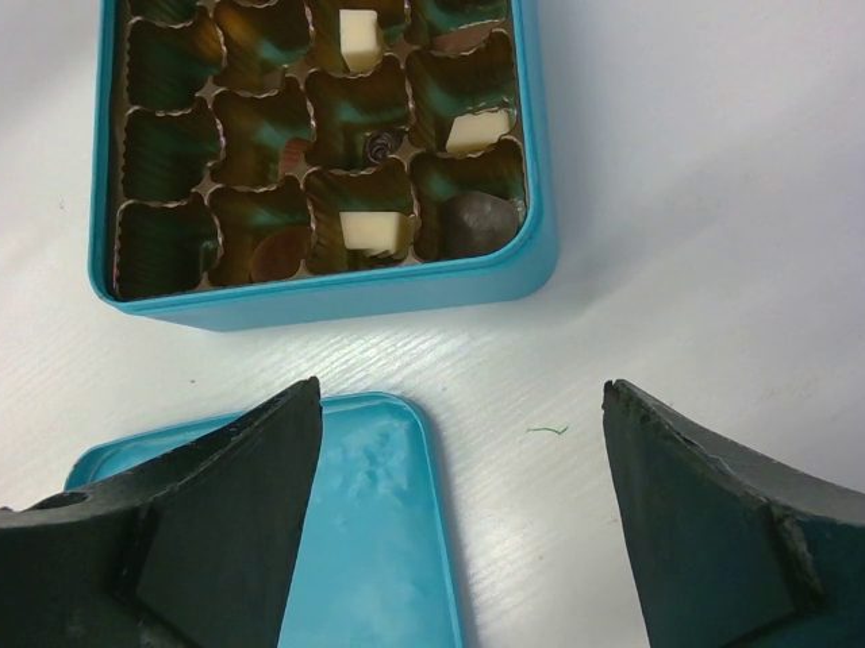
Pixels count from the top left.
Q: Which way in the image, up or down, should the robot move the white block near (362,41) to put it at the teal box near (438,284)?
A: down
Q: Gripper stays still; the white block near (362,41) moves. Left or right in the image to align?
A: right
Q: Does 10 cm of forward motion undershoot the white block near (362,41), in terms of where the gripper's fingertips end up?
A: yep
